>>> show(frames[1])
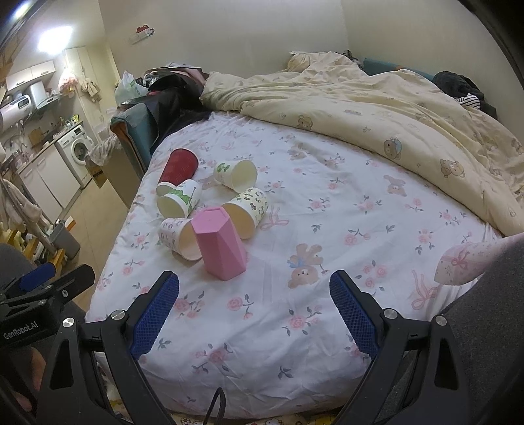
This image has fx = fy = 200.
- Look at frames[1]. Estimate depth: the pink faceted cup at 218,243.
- Approximately 9.6 inches.
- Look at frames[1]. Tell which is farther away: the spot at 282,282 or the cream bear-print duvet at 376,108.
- The cream bear-print duvet at 376,108.
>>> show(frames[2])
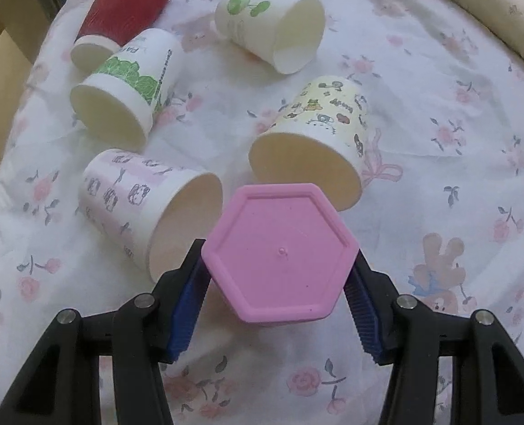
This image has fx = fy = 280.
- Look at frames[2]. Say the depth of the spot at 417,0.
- Approximately 9.7 inches.
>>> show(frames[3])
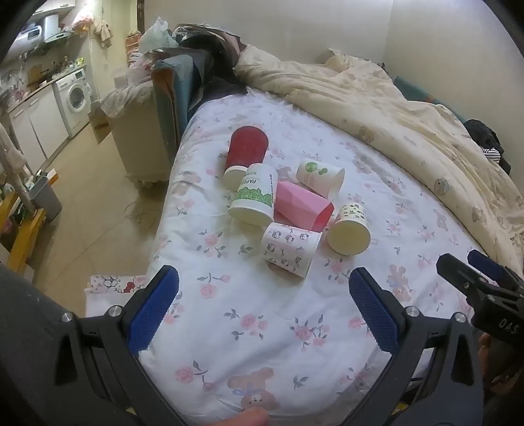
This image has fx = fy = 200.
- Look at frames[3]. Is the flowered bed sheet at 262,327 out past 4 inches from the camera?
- Yes.
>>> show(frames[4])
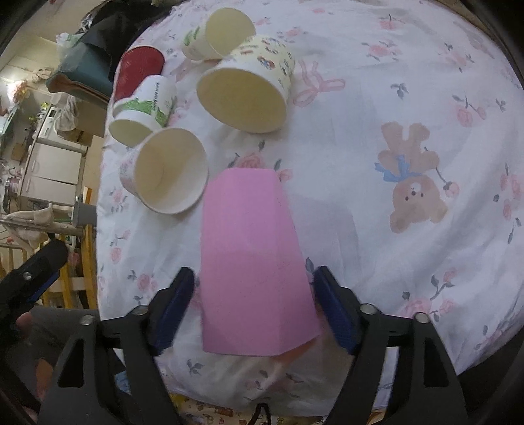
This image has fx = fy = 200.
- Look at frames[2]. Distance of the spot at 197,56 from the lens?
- Approximately 8.8 inches.
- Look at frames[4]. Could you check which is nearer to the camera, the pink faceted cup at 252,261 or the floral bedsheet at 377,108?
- The pink faceted cup.
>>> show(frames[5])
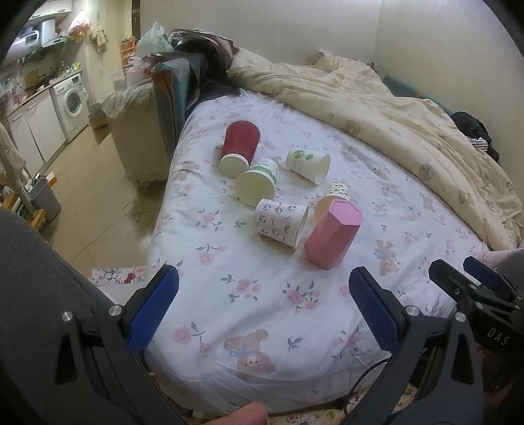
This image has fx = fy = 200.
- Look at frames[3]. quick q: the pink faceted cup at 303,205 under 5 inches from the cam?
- No.
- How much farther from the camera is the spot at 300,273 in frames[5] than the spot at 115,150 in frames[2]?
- 4.9 inches.
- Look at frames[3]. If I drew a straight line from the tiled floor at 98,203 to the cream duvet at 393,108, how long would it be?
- Approximately 65.9 inches.
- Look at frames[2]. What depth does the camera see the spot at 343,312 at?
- Approximately 6.6 inches.
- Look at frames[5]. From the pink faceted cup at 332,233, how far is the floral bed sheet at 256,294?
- Approximately 5.0 inches.
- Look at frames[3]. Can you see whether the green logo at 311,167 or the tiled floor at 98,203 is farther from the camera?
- The tiled floor.
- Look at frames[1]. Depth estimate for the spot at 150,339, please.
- Approximately 2.8 inches.
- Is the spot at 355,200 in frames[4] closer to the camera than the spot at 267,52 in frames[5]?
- Yes.
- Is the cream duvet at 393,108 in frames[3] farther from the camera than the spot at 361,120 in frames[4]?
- Yes.
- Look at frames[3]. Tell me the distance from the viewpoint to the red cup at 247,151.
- Approximately 14.8 inches.
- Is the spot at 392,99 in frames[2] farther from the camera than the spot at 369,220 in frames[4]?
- Yes.
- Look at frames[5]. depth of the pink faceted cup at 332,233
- Approximately 9.8 inches.
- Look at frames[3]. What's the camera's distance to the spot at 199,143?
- Approximately 17.4 inches.
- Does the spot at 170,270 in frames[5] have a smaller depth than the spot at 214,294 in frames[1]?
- Yes.
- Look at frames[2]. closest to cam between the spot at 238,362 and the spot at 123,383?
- The spot at 123,383.
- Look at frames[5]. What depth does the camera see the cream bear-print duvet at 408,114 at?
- Approximately 28.0 inches.
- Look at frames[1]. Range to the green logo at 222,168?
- Approximately 16.3 inches.
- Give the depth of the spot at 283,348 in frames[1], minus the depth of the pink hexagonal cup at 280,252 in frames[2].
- 4.0 inches.
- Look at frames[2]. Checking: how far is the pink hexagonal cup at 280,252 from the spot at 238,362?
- Approximately 4.4 inches.
